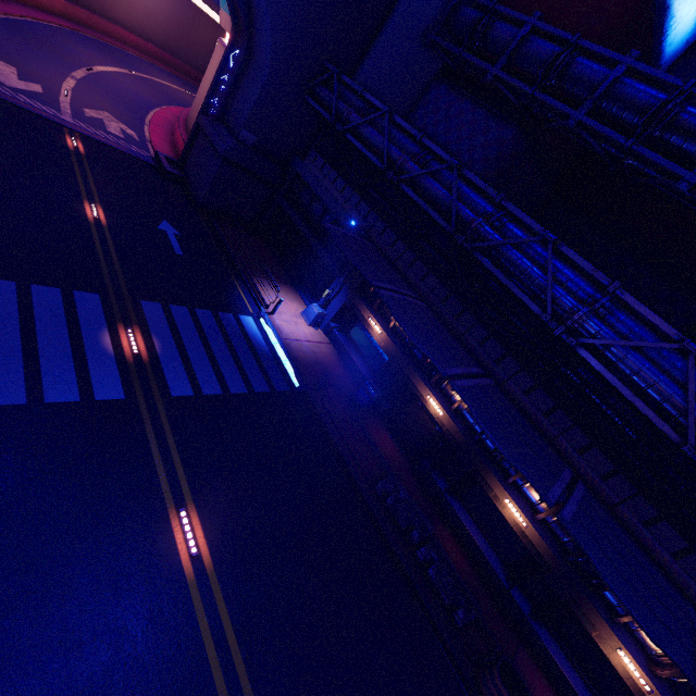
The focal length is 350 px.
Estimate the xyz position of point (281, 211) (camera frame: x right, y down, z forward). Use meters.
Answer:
(-4.61, -9.41, 24.00)

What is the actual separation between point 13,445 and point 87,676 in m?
4.89

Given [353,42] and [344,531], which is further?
[353,42]

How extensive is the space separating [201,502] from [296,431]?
183 inches

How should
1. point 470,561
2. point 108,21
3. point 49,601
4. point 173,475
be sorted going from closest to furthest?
point 49,601
point 173,475
point 470,561
point 108,21

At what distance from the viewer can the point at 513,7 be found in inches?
722

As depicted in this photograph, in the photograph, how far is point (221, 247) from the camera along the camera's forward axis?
20141mm

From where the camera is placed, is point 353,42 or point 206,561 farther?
point 353,42

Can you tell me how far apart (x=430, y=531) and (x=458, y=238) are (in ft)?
36.7

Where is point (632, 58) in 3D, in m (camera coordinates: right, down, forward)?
(10.90, -11.11, 13.34)

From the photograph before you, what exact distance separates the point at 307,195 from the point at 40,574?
21.1 metres

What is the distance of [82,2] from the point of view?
3347 cm

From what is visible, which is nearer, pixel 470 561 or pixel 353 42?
pixel 470 561

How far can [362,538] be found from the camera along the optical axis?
38.9 ft

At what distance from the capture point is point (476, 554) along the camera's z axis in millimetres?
14156

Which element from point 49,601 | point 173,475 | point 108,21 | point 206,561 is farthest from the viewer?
point 108,21

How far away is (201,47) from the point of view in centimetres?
4747

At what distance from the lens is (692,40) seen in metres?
19.7

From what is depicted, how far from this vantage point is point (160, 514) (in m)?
8.58

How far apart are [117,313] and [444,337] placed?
11795mm

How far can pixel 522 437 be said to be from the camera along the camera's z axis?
35.5ft

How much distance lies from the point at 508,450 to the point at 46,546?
10.8 meters

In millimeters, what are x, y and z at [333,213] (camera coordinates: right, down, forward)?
(-886, -8105, 21000)
